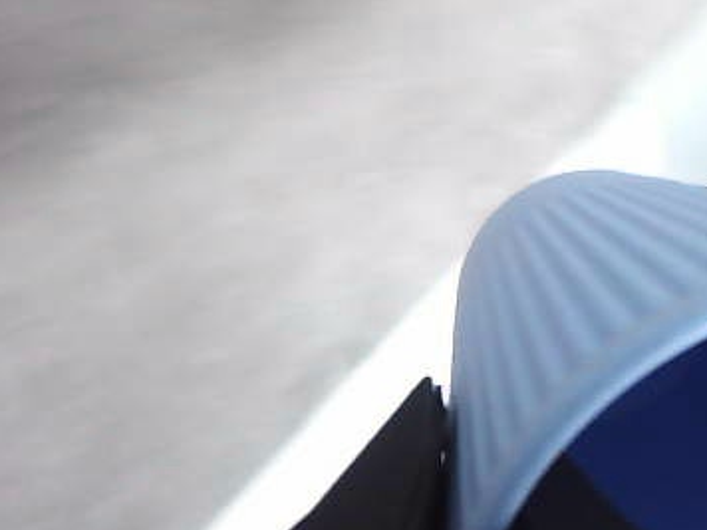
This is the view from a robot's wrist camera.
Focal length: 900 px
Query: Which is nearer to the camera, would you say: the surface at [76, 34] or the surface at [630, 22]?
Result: The surface at [76, 34].
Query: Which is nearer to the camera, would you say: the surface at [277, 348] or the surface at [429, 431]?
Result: The surface at [429, 431].
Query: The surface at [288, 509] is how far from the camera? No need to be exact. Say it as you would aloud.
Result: Thirty-five centimetres.
